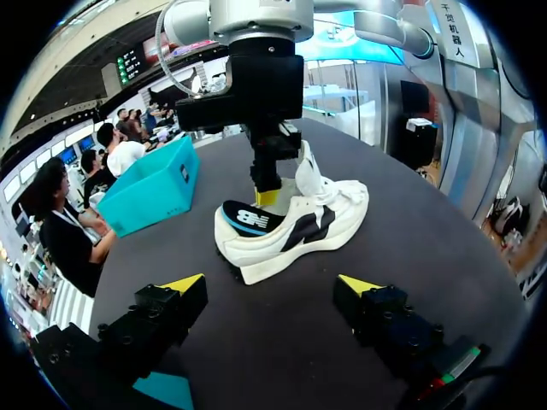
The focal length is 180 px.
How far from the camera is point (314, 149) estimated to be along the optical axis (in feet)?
1.983

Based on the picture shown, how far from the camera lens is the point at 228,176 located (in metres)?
0.570

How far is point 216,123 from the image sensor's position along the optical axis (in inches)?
5.06

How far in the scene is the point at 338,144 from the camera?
1.987 feet

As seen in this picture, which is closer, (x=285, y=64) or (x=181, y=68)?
(x=285, y=64)

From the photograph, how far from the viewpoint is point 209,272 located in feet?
0.986

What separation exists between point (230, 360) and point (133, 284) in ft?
0.933

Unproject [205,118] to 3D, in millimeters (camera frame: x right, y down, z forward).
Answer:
(-53, -72, 124)

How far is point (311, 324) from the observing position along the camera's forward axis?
0.667 ft

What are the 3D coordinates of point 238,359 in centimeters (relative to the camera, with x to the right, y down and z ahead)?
(-4.5, 20.1, 17.7)

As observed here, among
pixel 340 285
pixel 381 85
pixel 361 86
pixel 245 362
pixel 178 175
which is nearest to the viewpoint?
pixel 340 285

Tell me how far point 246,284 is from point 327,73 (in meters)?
4.504

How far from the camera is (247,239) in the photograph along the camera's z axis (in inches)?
8.99

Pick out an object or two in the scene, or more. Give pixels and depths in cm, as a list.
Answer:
- tongue (308, 174): 21.9 cm

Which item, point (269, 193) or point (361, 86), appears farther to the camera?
point (361, 86)

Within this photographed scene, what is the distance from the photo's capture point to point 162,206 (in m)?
0.432

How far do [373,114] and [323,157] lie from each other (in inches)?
66.46

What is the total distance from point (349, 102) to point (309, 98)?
1.216 m
